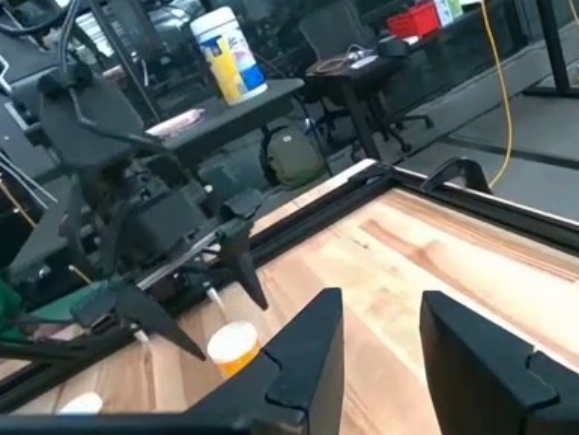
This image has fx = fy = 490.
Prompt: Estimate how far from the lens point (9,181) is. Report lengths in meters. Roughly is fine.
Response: 3.09

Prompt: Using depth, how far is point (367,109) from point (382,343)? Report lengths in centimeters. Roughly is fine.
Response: 335

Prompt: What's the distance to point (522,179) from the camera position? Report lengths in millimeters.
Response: 2367

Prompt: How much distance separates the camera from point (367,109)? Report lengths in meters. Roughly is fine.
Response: 3.62

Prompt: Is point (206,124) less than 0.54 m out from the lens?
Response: nope

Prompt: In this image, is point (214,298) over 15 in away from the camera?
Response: yep

